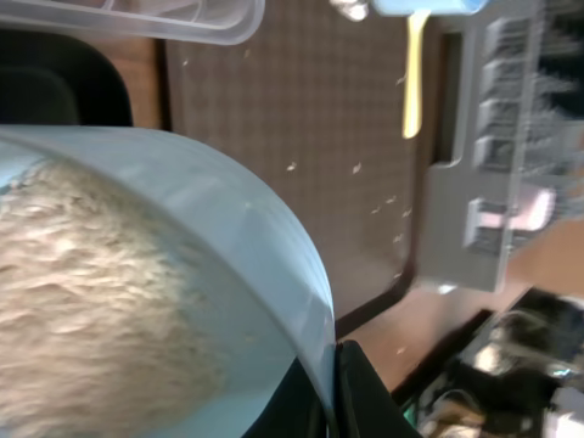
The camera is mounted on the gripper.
- Depth check: is the spot at x=538, y=127 in front of the spot at x=139, y=326 from the camera's point of view?
A) Yes
B) No
- B)
- in the picture how much farther away the spot at x=404, y=223 is than the spot at x=118, y=214
A) 44.6 in
B) 23.9 in
C) 12.8 in
- C)
- I'd like the distance from the camera to the spot at x=419, y=27.
A) 15.3 in
B) 32.5 in
- A)
- The spot at x=467, y=225 is how far from the camera?
A) 17.6 in
B) 28.0 in
- A)
